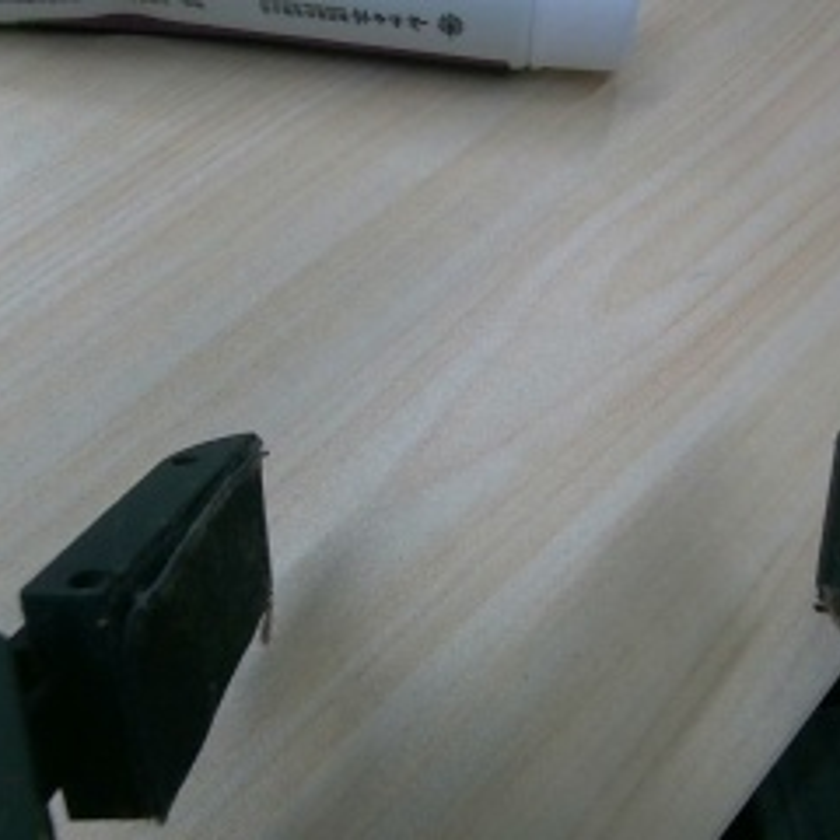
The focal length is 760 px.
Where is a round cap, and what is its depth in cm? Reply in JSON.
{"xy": [603, 40], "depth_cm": 14.7}
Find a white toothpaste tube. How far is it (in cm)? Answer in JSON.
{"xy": [540, 43], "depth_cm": 14.8}
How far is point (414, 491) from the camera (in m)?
0.12
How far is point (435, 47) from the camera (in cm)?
15.2
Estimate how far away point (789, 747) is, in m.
0.11
